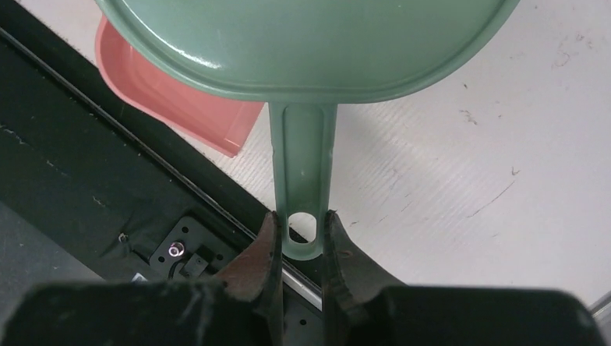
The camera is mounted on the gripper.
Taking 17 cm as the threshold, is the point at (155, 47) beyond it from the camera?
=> nope
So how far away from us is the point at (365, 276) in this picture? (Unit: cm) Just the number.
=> 7.9
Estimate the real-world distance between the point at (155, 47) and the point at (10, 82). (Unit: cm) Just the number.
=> 29.0
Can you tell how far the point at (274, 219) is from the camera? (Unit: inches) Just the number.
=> 5.1
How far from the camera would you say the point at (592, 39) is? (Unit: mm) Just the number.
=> 247
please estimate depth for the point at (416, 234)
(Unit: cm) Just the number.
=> 29.1
